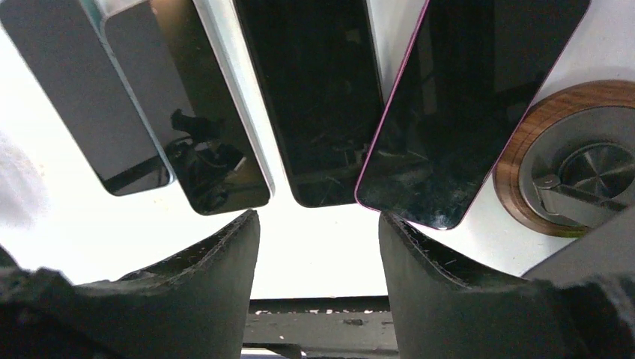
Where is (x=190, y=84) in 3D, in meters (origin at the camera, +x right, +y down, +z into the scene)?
(-0.083, -0.061, 0.206)

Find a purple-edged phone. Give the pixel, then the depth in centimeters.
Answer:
(464,112), 17.6 centimeters

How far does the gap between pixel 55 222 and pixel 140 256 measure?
0.297ft

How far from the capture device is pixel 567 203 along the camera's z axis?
6.14 inches

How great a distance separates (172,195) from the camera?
25.6 centimetres

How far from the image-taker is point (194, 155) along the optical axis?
0.751ft

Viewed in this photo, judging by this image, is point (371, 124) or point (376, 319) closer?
point (371, 124)

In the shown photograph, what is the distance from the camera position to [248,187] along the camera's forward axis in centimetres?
23.1

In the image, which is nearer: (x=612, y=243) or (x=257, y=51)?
(x=612, y=243)

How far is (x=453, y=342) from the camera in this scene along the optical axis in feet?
0.22

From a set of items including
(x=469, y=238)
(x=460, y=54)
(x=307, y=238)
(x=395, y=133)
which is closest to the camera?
(x=460, y=54)

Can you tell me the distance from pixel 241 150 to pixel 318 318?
0.527ft

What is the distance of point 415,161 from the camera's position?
0.19 meters

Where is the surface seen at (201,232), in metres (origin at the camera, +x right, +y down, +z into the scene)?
(-0.098, 0.044, 0.267)

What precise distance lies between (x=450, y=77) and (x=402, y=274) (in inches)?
4.49

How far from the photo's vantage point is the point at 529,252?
213mm

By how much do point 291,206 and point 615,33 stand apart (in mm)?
203

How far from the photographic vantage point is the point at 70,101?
231 mm
